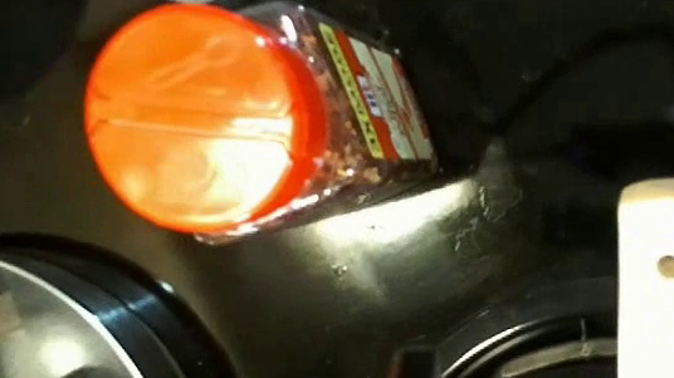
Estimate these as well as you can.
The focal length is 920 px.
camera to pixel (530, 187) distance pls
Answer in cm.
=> 37 cm
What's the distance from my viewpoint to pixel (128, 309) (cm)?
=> 41 cm
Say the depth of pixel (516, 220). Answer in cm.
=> 37 cm
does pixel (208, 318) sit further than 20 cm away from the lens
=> yes
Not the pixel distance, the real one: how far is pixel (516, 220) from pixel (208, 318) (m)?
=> 0.15 m
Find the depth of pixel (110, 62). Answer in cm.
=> 24 cm
